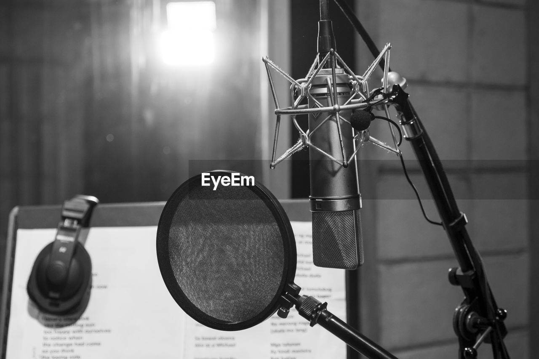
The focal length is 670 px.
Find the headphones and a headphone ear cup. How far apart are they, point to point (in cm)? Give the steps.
Headphones: at (64, 262), depth ≈ 89.6 cm
Headphone ear cup: at (64, 291), depth ≈ 89.1 cm
Offset in the image plane ≈ 3.9 cm
Depth offset = 89.6 - 89.1 = 0.5 cm
Distance = sqrt(offset in the image plane^2 + depth offset^2) = sqrt(3.9^2 + 0.5^2) = 3.9 cm
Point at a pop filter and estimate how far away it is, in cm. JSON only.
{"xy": [225, 251], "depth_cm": 67.3}
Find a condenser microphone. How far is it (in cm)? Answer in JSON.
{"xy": [331, 174], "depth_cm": 64.5}
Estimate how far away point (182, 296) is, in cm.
67.5
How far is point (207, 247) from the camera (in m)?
0.676
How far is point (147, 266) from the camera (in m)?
0.909
